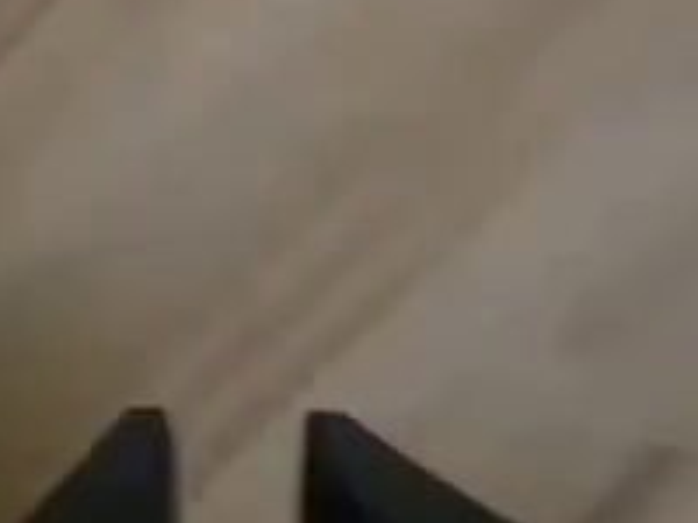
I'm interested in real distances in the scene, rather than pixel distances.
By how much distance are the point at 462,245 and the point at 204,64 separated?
0.246 feet

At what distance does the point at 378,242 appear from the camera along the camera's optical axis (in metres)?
0.260

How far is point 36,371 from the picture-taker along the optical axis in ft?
0.858

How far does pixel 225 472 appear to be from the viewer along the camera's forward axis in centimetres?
25.4

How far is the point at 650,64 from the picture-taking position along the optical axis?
0.262 m

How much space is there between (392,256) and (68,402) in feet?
0.271

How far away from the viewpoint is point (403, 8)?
269 mm

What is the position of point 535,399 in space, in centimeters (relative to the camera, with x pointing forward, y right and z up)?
(25.2, 3.9, -3.0)

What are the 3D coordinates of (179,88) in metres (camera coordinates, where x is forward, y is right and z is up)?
(0.270, -0.041, 0.042)

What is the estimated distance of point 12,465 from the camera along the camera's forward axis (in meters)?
0.258

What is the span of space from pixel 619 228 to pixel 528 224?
0.019m

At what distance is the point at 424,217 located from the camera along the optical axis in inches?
10.24

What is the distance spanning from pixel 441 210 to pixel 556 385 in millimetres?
45

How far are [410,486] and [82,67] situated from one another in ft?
0.681

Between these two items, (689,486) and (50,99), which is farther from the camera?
(50,99)

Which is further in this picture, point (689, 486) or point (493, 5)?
point (493, 5)

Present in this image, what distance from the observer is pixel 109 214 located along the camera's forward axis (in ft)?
0.874

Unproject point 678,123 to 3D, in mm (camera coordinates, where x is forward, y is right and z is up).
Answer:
(259, 69, 30)

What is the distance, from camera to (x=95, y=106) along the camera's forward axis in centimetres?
27.1

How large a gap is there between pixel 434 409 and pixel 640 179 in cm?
6.7

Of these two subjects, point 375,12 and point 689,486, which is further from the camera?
point 375,12
